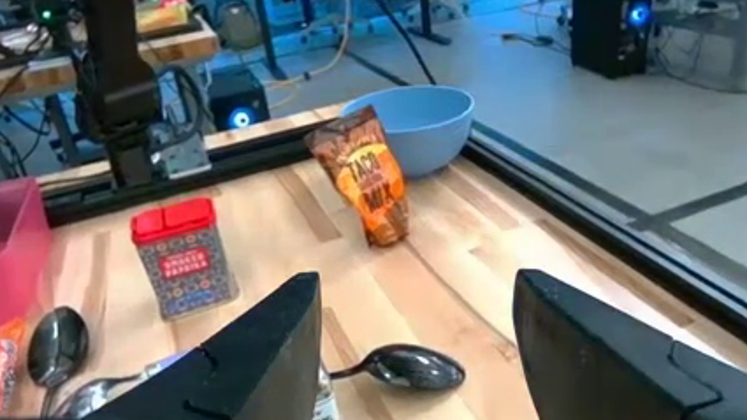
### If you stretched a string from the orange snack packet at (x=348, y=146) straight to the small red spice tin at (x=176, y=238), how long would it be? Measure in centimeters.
16.5

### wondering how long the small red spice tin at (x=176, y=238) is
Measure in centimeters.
8.8

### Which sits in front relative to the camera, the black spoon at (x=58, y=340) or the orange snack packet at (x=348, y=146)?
black spoon

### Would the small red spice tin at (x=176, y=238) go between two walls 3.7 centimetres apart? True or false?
False.

